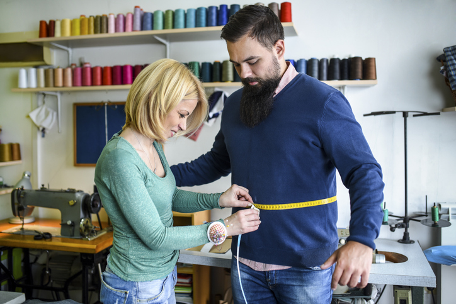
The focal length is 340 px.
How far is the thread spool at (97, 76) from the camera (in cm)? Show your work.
Edge pixels: (96, 66), (97, 85)
Physical size ≈ 17.9 cm
Size in the image = √((97 - 96)² + (85 - 66)²) = 19 px
Depth = focal length × physical size / size in the image = 340 × 17.9 / 19 = 320.3 cm
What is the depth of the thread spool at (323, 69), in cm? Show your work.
Edge pixels: (323, 58), (322, 80)
Physical size ≈ 17.9 cm
Size in the image = √((323 - 322)² + (80 - 58)²) = 22 px
Depth = focal length × physical size / size in the image = 340 × 17.9 / 22 = 276.6 cm
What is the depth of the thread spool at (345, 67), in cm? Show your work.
Edge pixels: (344, 58), (344, 79)
Physical size ≈ 17.0 cm
Size in the image = 79 - 58 = 21 px
Depth = focal length × physical size / size in the image = 340 × 17.0 / 21 = 275.2 cm
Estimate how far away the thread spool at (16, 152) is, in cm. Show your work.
Edge pixels: (15, 142), (16, 160)
Physical size ≈ 18.2 cm
Size in the image = √((16 - 15)² + (160 - 142)²) = 18 px
Depth = focal length × physical size / size in the image = 340 × 18.2 / 18 = 343.8 cm
